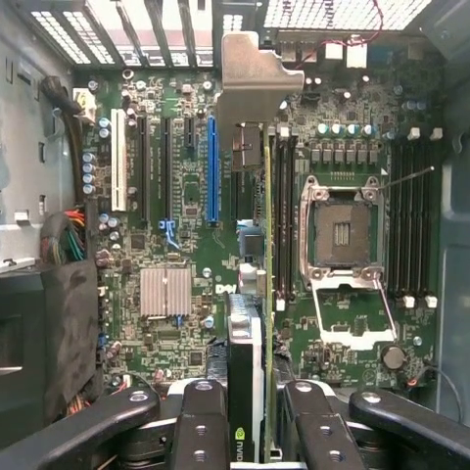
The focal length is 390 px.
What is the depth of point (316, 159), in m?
0.341
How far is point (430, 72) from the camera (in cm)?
34.2
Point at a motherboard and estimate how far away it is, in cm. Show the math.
Location: (350, 142)
Opposite edges: (99, 233), (436, 218)
Size in the image = sqrt((436 - 99)^2 + (233 - 218)^2) = 337 px
True size ≈ 30.3 cm
Distance = focal length * true size / size in the image = 390 * 30.3 / 337 = 35.1 cm
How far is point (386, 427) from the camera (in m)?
0.092
